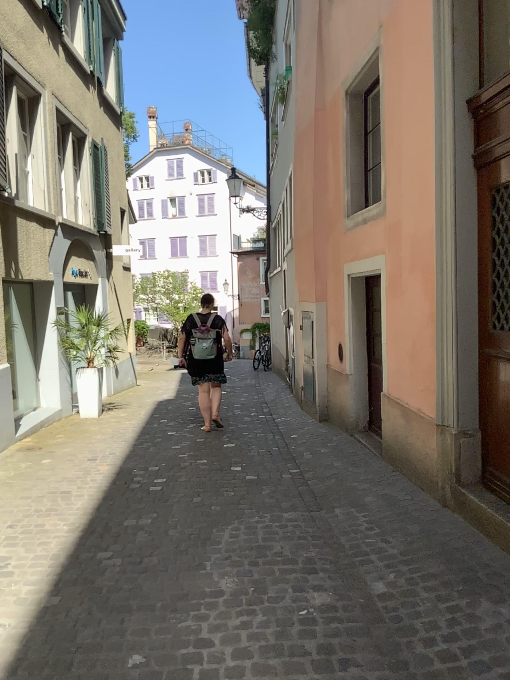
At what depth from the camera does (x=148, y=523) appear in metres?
3.64

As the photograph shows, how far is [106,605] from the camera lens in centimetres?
260

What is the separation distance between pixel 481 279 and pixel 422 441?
121cm

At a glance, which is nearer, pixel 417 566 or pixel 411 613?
pixel 411 613

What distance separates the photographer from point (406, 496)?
3.86m

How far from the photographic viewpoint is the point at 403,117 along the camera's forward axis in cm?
411

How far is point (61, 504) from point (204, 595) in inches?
69.8

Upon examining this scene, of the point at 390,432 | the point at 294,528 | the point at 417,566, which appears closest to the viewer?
the point at 417,566

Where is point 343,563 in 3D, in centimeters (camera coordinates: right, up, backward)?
(46, -119, -300)

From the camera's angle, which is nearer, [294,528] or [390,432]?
[294,528]

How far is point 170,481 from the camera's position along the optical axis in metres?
4.59

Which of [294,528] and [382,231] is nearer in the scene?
[294,528]

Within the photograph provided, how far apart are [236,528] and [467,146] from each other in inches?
107

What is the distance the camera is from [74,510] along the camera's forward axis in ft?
12.9

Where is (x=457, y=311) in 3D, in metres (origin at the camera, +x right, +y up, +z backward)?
(1.24, 0.17, -3.49)

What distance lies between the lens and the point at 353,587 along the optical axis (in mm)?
2734

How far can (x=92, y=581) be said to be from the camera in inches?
112

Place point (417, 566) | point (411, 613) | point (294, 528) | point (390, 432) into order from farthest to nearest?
1. point (390, 432)
2. point (294, 528)
3. point (417, 566)
4. point (411, 613)

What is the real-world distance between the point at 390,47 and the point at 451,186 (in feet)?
5.14

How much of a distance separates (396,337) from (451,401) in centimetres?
98

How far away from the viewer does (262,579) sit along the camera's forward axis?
9.35ft

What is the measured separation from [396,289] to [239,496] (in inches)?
77.3

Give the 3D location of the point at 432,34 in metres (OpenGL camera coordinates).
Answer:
(1.06, 1.82, -3.39)
